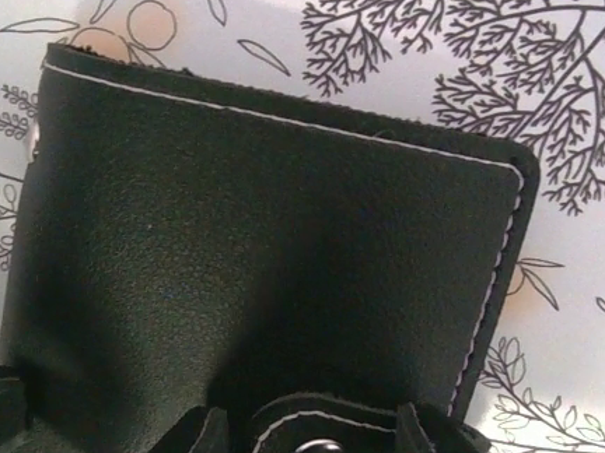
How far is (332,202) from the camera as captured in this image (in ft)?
0.292

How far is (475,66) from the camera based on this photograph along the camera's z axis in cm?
9.3

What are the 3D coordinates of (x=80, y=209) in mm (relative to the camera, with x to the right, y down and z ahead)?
(-35, -3, 95)

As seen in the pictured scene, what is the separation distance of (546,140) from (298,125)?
3.9 cm

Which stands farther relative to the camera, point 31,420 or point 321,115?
point 31,420

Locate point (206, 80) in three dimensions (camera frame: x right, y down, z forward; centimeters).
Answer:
(-1.4, -2.2, 9.1)

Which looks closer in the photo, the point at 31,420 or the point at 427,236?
the point at 427,236

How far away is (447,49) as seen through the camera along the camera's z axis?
3.66 inches

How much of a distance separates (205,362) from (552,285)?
58 millimetres

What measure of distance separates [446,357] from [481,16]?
53 mm

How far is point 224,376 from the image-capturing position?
0.319 ft

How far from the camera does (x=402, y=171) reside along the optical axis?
8.7cm

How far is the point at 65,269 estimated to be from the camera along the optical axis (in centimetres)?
9.9

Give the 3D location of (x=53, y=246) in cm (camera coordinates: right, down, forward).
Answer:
(-4.1, 0.3, 9.8)

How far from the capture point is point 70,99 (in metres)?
0.092

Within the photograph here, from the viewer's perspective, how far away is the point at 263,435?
9.3cm

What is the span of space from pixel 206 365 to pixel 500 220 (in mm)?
51

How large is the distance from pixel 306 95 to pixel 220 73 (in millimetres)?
15

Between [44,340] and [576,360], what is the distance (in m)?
0.091

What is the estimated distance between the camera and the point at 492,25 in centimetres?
9.1
